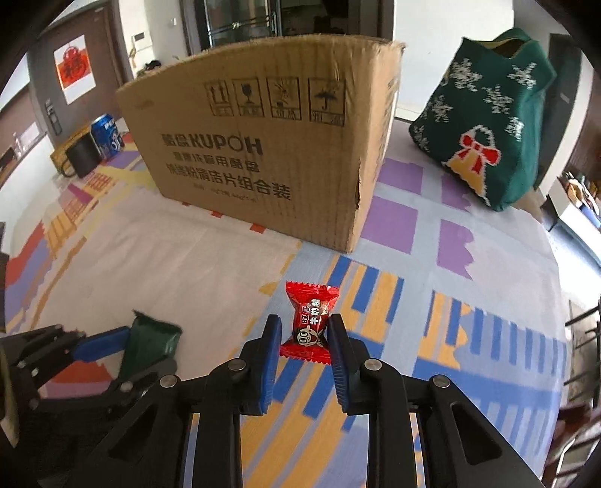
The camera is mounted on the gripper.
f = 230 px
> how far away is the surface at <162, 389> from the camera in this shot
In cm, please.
5.8
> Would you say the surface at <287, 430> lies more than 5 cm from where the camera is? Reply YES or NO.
YES
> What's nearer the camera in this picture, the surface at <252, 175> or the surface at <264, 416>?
surface at <264, 416>
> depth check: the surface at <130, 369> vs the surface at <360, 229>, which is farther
surface at <360, 229>
